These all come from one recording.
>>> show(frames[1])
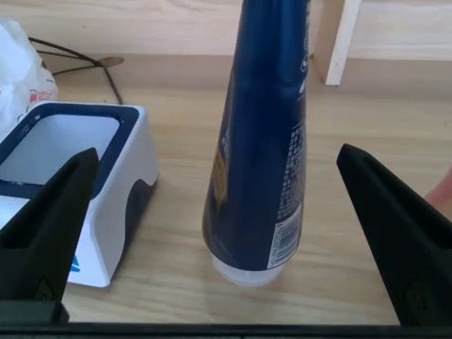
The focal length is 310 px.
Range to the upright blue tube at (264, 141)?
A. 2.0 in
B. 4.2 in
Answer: B
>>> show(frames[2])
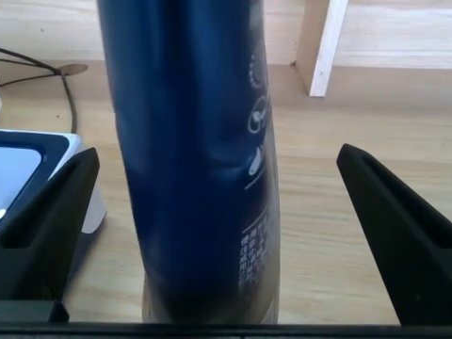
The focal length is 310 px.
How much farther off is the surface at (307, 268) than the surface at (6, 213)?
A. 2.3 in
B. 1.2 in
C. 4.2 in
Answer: A
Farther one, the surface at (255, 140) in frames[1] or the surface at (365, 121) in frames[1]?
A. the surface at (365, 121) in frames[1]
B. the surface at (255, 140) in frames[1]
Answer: A
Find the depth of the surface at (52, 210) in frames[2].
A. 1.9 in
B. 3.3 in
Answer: B
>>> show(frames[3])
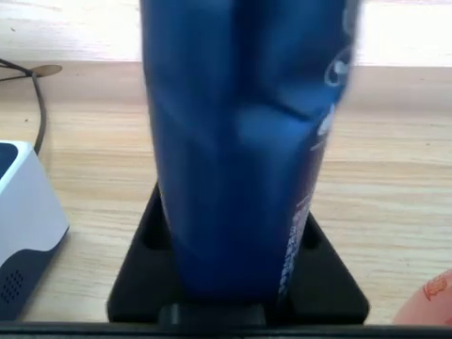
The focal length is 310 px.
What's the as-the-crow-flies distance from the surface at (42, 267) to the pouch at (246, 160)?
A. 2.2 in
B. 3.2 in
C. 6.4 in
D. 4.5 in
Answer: C
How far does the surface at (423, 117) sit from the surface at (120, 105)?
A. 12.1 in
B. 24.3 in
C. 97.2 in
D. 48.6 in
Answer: A
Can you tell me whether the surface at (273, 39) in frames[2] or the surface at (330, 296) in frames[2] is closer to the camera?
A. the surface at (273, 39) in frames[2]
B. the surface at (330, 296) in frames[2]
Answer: B
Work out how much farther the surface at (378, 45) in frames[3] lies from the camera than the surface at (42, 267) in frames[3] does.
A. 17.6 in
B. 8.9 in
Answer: B
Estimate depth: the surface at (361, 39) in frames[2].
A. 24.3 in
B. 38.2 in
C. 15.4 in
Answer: C
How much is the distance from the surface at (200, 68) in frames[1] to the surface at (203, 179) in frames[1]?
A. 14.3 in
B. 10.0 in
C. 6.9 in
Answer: B
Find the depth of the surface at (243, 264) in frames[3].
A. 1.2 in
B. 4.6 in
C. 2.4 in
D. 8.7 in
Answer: C
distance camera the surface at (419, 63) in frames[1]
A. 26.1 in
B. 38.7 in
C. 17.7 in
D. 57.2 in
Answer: C
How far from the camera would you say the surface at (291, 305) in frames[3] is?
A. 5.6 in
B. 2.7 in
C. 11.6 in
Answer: B
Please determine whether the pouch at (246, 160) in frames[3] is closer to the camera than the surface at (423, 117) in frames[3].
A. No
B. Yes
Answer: B
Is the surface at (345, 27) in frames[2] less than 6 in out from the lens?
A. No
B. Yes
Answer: A
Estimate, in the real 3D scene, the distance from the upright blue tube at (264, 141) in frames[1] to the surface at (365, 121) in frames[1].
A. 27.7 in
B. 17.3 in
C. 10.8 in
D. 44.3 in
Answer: C
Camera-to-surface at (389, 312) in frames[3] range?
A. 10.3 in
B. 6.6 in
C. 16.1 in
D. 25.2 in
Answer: B
